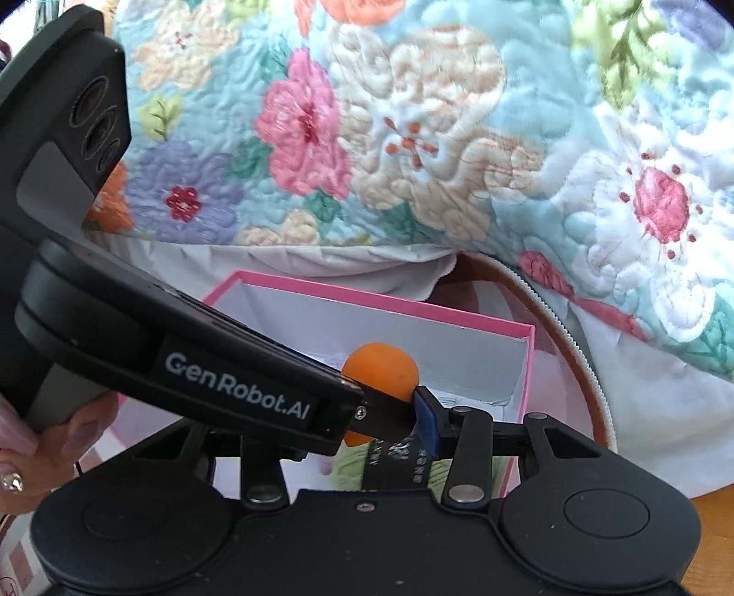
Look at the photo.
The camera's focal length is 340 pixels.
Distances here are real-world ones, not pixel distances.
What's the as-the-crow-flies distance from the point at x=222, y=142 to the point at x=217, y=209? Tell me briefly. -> Just about 80 mm.
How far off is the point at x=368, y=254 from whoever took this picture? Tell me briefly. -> Depth: 329 mm.
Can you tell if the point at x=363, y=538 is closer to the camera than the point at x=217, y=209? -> Yes.
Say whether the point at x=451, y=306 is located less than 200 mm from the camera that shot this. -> No.
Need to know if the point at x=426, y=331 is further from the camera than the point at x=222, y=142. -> No.
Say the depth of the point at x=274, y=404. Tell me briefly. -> 71 mm.
